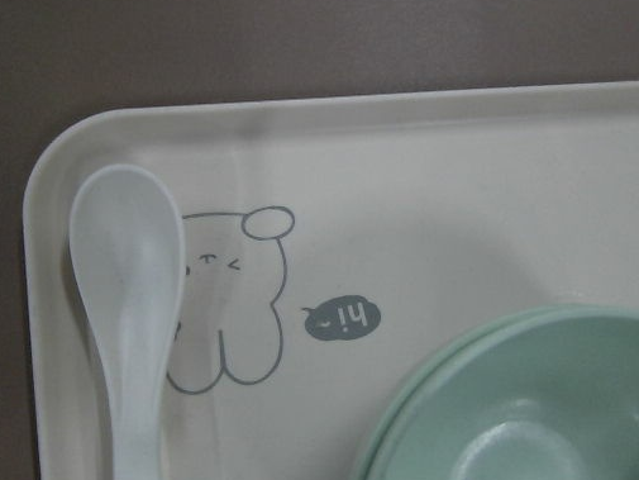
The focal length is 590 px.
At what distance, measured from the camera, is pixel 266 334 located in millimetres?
228

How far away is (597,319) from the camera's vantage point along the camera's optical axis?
0.611 feet

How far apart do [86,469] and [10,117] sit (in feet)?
0.43

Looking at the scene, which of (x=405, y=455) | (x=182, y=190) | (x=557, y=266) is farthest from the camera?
(x=557, y=266)

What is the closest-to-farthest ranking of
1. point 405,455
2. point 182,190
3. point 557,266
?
1. point 405,455
2. point 182,190
3. point 557,266

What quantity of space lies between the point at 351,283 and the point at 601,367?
9.5 centimetres

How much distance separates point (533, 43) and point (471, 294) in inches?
4.57

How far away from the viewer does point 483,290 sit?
0.799 feet

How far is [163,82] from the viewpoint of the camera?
233mm

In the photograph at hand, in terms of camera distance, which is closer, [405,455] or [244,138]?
[405,455]

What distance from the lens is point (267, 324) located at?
22.8cm

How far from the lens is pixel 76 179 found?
0.720 ft

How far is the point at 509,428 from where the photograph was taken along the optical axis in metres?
0.21

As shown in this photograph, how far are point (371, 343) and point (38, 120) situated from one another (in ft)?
0.50

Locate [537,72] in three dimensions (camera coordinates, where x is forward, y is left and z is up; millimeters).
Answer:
(259, -97, 74)

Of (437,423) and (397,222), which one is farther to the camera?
(397,222)

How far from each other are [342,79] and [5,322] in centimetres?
15.8

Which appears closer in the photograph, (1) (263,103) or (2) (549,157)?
(1) (263,103)

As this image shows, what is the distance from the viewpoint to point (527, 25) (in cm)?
26.0

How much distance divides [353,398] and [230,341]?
5.3 centimetres

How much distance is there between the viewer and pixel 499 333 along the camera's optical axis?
0.614ft

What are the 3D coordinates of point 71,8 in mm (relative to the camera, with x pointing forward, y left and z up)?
(230, 96, 90)

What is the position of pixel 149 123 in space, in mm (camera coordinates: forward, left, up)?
(224, 64, 44)
